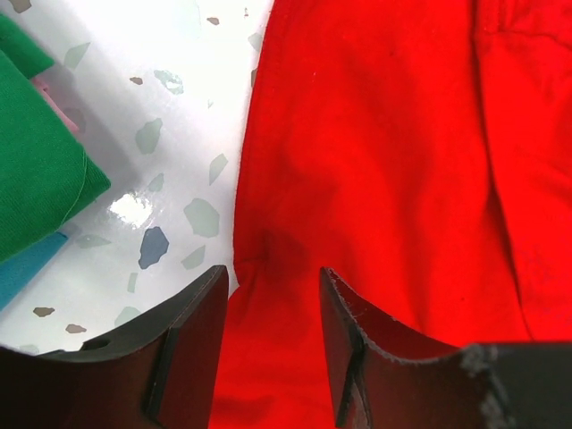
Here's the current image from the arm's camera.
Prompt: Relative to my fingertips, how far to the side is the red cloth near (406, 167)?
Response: 6.6 cm to the right.

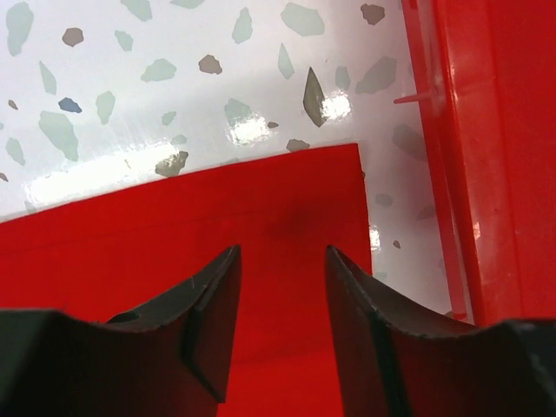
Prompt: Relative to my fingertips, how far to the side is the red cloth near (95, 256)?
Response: 10.2 cm to the left.

